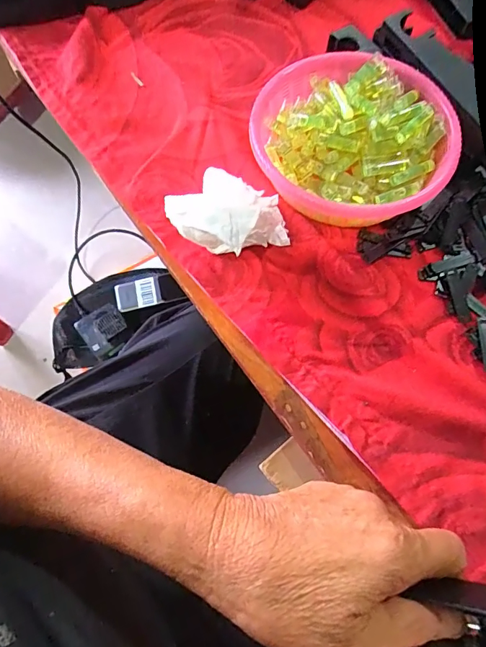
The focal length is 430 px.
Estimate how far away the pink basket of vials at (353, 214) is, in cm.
38.0
